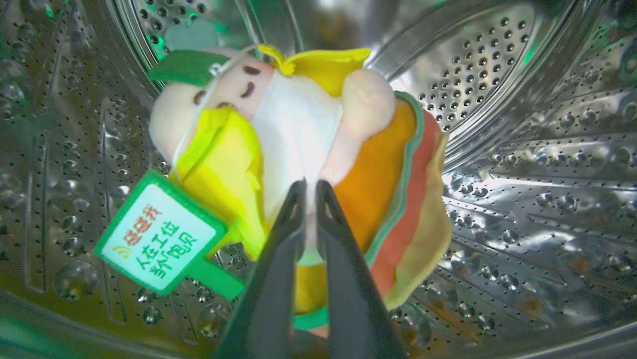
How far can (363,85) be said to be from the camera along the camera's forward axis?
0.108 meters

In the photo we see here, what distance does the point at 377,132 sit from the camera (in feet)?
0.372

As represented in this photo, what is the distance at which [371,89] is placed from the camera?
0.109 metres

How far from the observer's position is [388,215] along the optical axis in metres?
0.104

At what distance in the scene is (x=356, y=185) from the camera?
107 mm

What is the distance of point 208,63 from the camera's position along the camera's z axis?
0.100 meters

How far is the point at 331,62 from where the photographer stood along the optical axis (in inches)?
4.38

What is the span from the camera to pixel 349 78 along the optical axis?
0.110m
